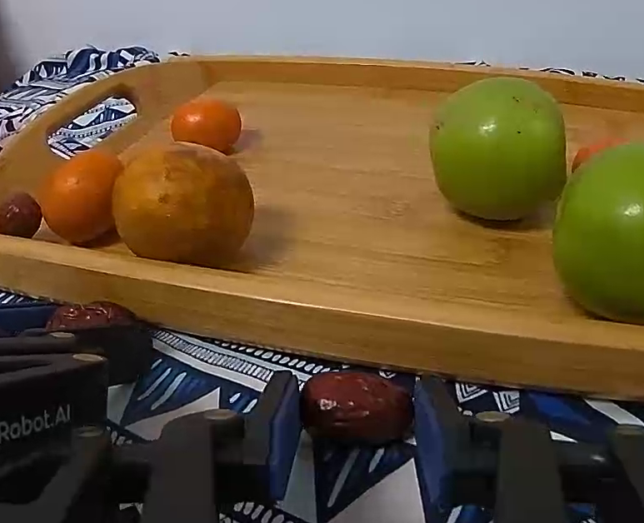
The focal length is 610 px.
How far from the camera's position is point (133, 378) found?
0.194 meters

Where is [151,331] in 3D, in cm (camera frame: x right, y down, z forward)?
(-6.1, 2.5, 21.7)

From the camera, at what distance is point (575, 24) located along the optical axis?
0.506 meters

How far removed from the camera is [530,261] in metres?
0.224

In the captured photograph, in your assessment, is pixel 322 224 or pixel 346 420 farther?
pixel 322 224

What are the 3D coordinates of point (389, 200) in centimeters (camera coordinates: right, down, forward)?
(2.9, -2.6, 26.7)

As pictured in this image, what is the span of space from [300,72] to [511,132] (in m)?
0.220

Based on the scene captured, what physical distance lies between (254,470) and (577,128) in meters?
0.299

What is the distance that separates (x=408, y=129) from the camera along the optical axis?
330 millimetres

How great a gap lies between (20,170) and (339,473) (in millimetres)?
221

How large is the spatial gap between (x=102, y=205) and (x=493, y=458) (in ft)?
0.630

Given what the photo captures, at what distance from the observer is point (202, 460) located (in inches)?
3.30

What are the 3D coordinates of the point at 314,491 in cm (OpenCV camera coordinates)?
(-0.2, 6.1, 15.7)

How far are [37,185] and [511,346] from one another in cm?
23.5

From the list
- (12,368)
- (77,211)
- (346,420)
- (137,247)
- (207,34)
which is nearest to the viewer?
(12,368)

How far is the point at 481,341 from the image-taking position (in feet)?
0.558

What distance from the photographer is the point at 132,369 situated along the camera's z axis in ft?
0.629

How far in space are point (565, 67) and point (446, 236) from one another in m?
0.381

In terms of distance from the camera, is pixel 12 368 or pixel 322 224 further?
pixel 322 224

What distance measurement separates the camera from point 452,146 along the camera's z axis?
22.8 cm

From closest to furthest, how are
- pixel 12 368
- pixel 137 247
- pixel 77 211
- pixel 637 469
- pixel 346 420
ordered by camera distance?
1. pixel 637 469
2. pixel 12 368
3. pixel 346 420
4. pixel 137 247
5. pixel 77 211

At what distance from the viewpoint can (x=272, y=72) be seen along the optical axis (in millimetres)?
411

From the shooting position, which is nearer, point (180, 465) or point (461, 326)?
point (180, 465)
